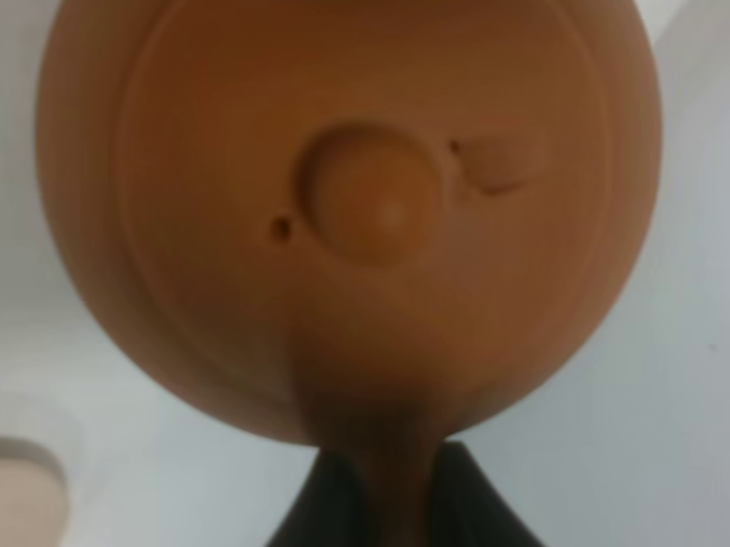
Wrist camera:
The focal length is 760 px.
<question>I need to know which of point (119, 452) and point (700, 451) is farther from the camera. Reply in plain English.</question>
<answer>Point (700, 451), I'd say.</answer>
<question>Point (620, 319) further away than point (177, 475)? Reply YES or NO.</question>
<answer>YES</answer>
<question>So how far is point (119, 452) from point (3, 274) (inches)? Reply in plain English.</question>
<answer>4.5 inches or so.</answer>
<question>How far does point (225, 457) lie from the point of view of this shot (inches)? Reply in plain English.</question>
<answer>Roughly 13.8 inches from the viewpoint.</answer>
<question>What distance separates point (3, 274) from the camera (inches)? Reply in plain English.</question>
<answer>It's about 7.5 inches away.</answer>
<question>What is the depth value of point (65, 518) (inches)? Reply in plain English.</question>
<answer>About 10.5 inches from the camera.</answer>
